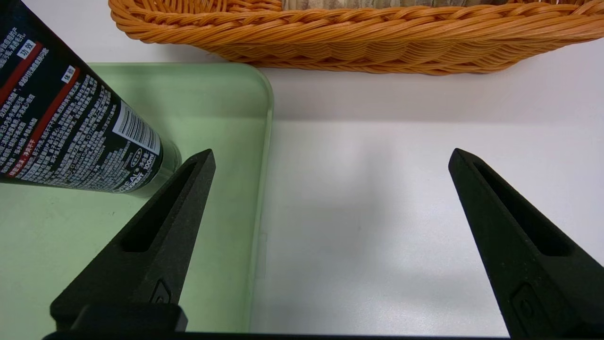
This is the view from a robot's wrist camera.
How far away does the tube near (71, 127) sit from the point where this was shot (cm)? 15.2cm, roughly.
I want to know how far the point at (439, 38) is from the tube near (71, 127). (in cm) About 19.0cm, straight-line.
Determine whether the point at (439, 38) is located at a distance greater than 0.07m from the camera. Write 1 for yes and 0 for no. 1
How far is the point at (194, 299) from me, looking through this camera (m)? Close to 0.207m.
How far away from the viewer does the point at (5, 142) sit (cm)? Maybe 13.1cm.
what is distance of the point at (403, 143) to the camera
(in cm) The point at (403, 143) sits about 22.6cm away.
